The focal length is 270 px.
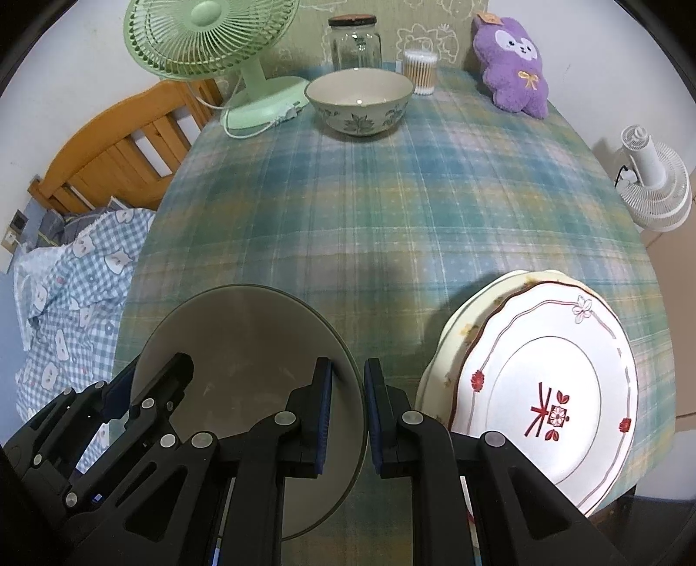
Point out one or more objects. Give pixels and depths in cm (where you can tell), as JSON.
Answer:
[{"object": "table", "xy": [392, 210], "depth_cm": 24.0}, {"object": "purple plush toy", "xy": [513, 65]}, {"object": "glass jar", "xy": [355, 41]}, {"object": "floral bowl", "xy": [359, 102]}]

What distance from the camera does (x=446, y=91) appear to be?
337 millimetres

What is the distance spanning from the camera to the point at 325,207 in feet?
0.82

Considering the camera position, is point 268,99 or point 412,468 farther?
point 268,99

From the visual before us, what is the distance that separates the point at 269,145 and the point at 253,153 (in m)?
0.02

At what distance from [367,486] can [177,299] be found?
0.773 ft

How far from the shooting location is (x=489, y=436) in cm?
6.4

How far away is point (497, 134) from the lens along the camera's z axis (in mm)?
282

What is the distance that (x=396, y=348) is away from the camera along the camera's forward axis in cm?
19.2

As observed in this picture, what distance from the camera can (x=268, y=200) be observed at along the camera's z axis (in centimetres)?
26.1

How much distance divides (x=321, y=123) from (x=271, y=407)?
34.7 centimetres

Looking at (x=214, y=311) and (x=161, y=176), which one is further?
(x=161, y=176)

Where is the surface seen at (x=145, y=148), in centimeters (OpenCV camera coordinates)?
(-54.9, -41.0, 49.3)

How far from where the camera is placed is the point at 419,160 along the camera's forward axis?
0.871ft

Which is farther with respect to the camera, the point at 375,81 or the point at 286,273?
the point at 375,81

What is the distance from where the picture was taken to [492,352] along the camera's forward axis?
13.8 cm

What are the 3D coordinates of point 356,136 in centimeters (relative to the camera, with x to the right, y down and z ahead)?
(1.4, -20.0, 29.1)
